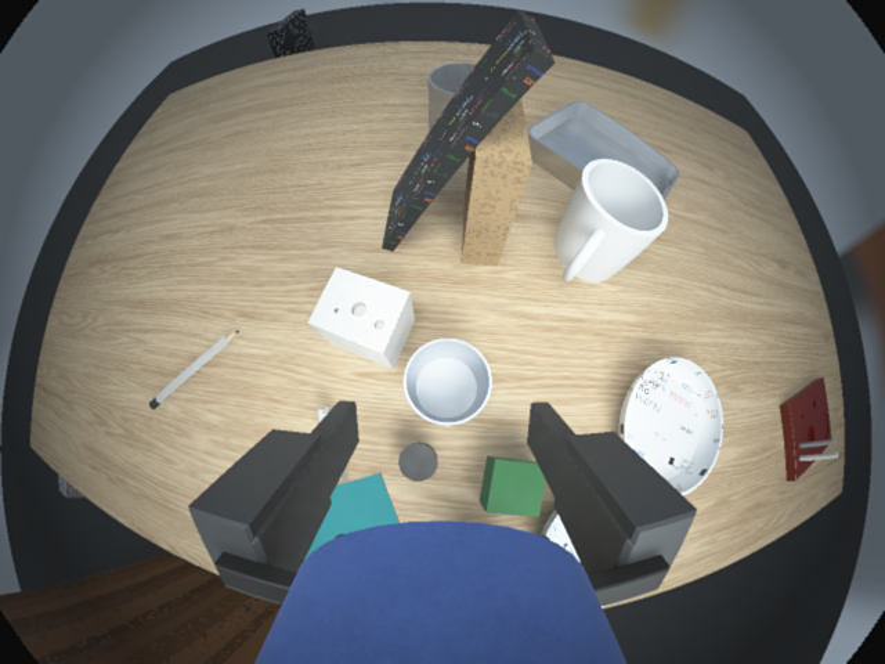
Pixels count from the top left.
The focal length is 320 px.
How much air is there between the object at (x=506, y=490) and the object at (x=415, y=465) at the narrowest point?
0.039m
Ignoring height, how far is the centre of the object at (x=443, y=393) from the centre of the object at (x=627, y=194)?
0.205m
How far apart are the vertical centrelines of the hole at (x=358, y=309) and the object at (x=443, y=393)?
0.079m
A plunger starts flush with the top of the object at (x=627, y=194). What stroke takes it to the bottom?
0.088m
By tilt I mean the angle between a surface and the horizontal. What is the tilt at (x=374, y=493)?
0°
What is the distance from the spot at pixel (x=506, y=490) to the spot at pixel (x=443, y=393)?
0.093m
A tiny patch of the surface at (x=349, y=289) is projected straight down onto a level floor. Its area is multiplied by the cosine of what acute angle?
0°
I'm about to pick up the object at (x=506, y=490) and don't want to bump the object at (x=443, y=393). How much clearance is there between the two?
0.035m
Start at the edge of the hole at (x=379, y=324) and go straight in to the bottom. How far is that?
0.008m
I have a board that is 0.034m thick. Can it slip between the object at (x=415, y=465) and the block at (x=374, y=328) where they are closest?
yes
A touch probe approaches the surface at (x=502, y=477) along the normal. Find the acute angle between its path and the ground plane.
90°
